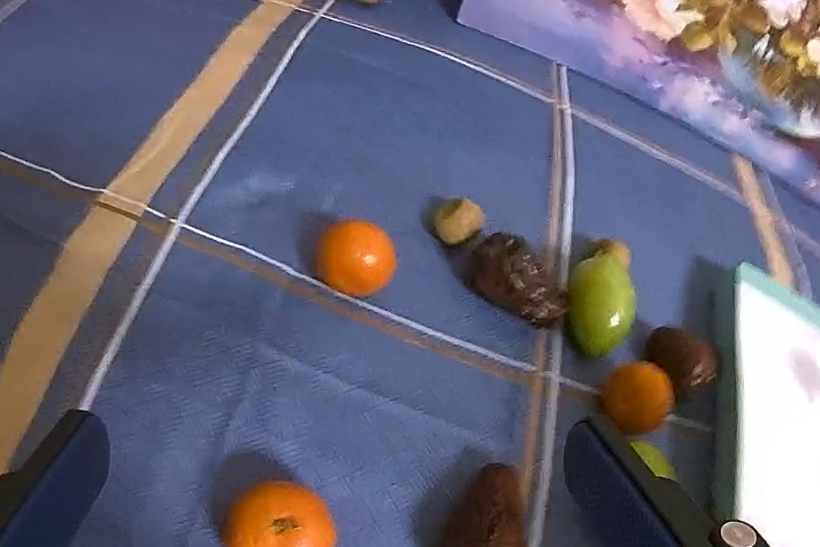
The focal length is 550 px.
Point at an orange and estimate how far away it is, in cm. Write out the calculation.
Position in the image: (355, 251)
Endpoints: (317, 257), (395, 257)
Size in pixels = 395 - 317 = 78 px
Actual size ≈ 3.5 cm
Depth = focal length * actual size / size in pixels = 550 * 3.5 / 78 = 24.7 cm
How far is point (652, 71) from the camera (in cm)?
39.3
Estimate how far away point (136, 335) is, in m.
0.221
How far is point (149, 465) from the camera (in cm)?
19.1
